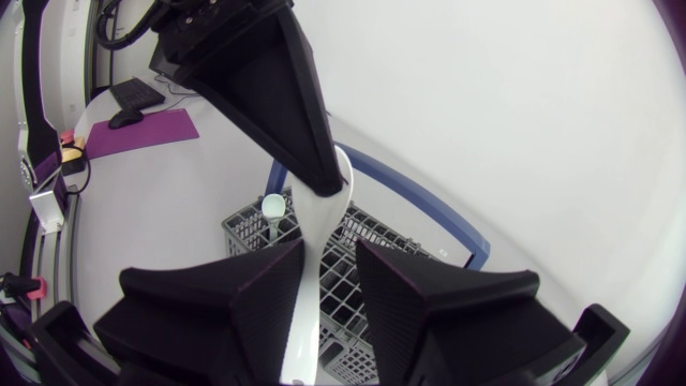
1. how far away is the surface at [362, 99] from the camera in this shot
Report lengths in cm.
Approximately 87.3 cm.
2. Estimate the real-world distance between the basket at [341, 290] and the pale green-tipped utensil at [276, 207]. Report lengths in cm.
They're about 10.3 cm apart.
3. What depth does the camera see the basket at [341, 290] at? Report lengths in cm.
Roughly 19.7 cm from the viewpoint.
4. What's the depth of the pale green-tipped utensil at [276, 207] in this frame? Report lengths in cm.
That's 24.0 cm.
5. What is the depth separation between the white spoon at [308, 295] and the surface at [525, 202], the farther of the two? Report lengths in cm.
I'd say 40.5 cm.
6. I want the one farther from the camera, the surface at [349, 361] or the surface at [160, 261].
The surface at [160, 261] is further.
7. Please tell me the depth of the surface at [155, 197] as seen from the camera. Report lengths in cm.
The camera is 36.2 cm from the surface at [155, 197].
